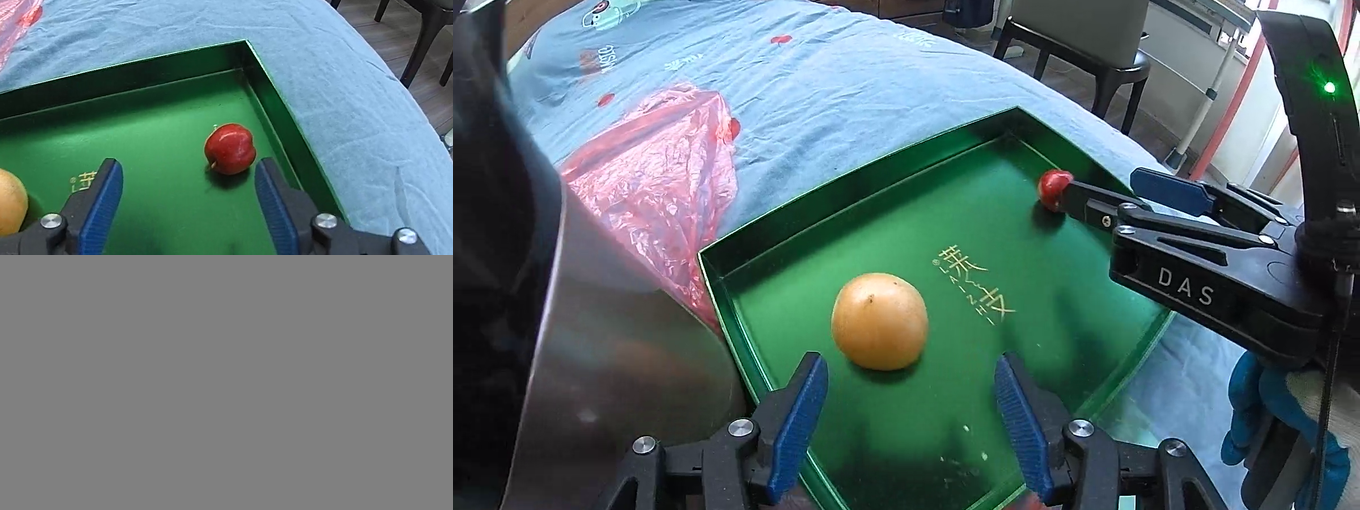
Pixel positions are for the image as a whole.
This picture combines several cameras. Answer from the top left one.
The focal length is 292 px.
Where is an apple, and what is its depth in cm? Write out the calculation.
Position in the image: (228, 149)
Opposite edges: (221, 125), (239, 173)
Size in pixels = √((239 - 221)² + (173 - 125)²) = 51 px
Physical size ≈ 3.4 cm
Distance = focal length · physical size / size in pixels = 292 · 3.4 / 51 = 19.5 cm
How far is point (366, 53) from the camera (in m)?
0.294
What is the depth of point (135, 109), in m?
0.239
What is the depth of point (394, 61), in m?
1.004
